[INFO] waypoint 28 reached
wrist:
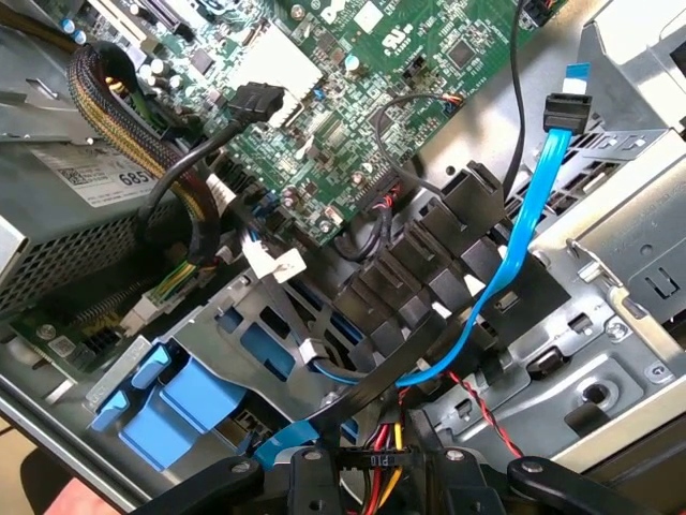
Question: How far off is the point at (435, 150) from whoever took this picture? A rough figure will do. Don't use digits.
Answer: eleven inches

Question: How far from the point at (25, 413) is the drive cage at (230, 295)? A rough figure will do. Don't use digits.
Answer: four inches

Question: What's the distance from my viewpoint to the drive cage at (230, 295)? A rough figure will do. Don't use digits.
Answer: eight inches

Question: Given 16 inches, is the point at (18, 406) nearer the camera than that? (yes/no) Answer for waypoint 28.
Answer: yes

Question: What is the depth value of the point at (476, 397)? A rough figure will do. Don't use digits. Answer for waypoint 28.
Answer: seven inches

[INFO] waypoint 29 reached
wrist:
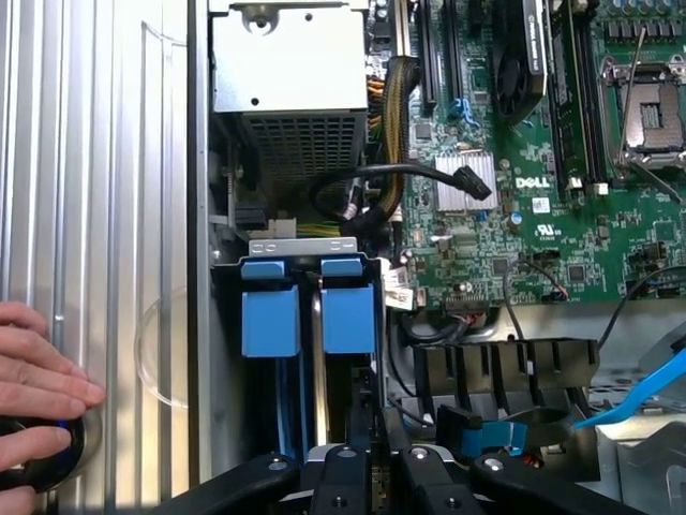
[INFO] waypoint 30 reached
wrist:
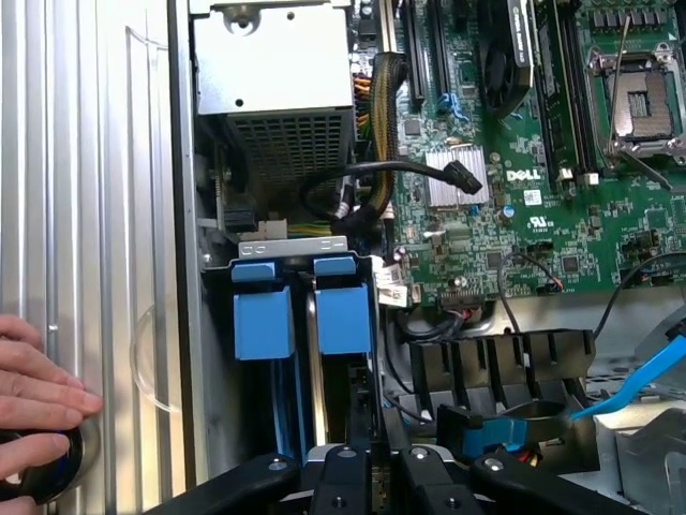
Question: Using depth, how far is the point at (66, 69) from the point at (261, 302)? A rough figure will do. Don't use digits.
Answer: thirteen inches

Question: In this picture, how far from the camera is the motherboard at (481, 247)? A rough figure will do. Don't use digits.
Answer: thirteen inches

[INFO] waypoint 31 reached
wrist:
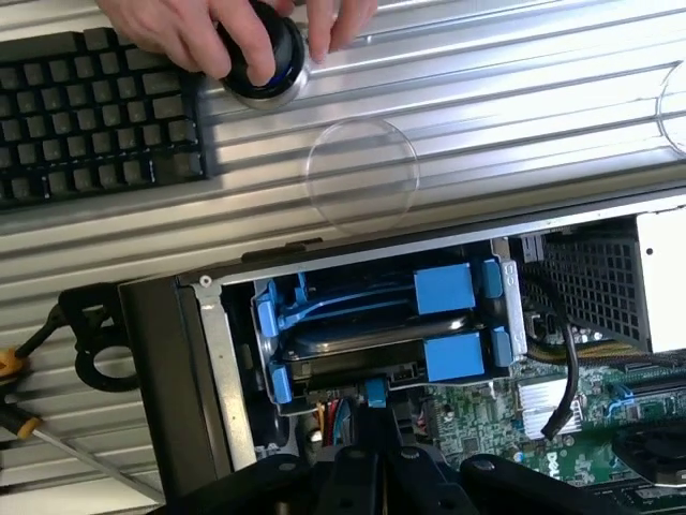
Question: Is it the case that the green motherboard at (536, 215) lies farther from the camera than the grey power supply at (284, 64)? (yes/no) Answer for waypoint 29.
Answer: yes

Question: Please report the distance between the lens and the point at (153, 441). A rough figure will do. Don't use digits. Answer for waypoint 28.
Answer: seven inches

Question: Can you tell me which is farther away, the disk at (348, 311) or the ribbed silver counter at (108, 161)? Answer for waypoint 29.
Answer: the ribbed silver counter

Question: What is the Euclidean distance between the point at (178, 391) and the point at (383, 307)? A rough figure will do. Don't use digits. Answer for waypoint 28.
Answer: four inches

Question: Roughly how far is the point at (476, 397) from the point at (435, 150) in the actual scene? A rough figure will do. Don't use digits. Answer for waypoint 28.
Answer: six inches

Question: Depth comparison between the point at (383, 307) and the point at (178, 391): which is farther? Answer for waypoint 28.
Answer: the point at (383, 307)

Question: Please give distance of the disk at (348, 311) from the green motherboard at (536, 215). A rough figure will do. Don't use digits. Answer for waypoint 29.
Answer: nine inches

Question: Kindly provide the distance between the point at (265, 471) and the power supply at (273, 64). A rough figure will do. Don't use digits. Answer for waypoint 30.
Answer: six inches

